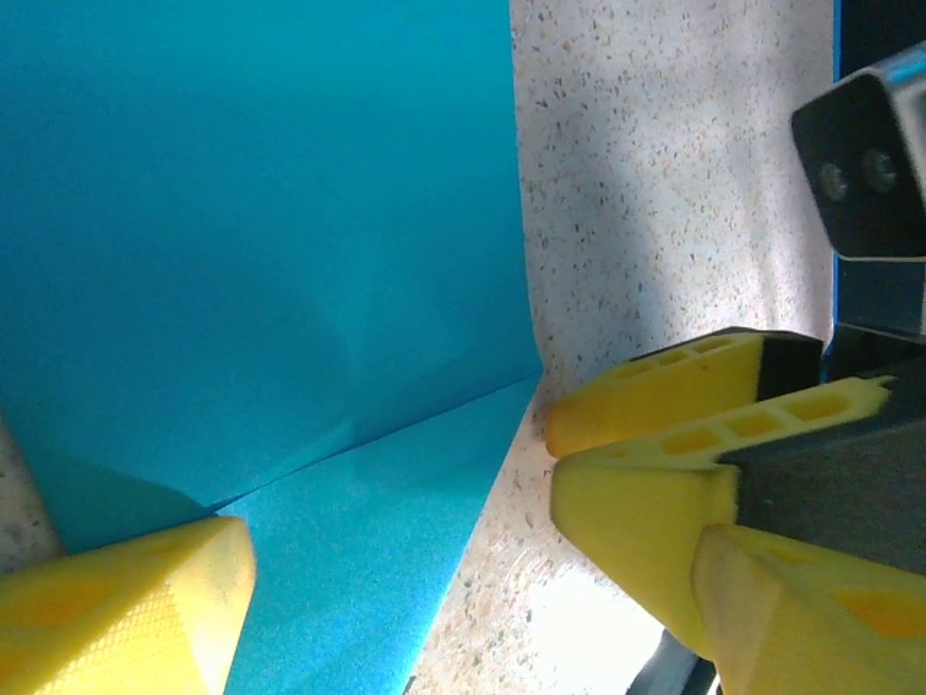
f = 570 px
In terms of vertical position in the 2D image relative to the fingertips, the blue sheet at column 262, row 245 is further up.
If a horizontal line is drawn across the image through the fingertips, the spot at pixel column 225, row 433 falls above it.
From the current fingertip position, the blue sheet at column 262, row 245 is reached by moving 0.035 metres to the left, 0.045 metres up and 0.024 metres forward.
